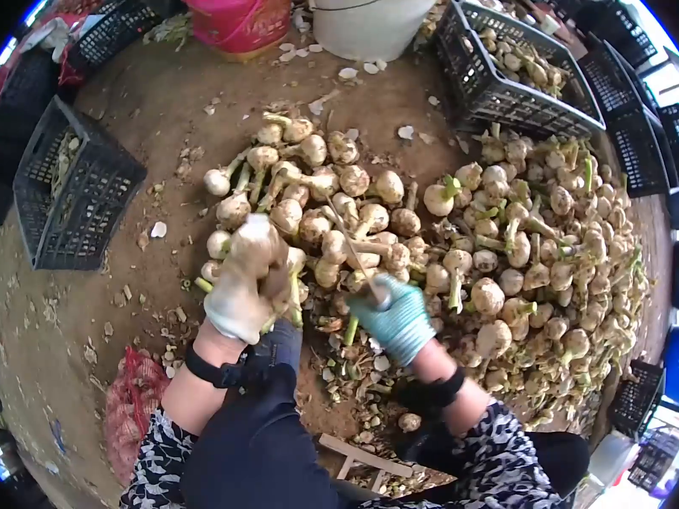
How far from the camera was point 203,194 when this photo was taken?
0.50 metres

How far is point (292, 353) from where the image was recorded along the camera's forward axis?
18.14 inches

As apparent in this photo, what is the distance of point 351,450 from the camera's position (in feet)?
1.61

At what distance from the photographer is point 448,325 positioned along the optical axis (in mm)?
482

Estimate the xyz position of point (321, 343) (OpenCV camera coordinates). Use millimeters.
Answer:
(-35, 174, 492)

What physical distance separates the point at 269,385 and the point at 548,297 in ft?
1.82

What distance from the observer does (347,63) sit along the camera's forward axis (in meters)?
0.54

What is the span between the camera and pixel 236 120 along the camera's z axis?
506 millimetres

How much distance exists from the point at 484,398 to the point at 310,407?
39.1 cm

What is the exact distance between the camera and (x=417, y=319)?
28.3 cm

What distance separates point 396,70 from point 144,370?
2.984 feet

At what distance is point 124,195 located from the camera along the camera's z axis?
440 mm

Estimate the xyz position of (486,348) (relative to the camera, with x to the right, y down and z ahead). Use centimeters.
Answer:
(26.3, 16.4, 39.2)

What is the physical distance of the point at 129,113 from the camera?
0.46 metres

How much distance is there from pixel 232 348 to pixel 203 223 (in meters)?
0.35

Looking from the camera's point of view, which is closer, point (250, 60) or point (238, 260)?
point (238, 260)

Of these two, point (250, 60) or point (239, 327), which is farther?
point (250, 60)

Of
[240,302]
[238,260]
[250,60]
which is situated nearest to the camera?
[238,260]

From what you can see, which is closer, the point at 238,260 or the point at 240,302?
the point at 238,260

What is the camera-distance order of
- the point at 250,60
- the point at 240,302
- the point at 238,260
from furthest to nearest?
1. the point at 250,60
2. the point at 240,302
3. the point at 238,260

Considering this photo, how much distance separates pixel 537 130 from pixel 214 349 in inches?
32.96

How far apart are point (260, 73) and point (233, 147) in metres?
0.21

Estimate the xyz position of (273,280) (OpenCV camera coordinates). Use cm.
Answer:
(-7.1, 2.7, 27.3)
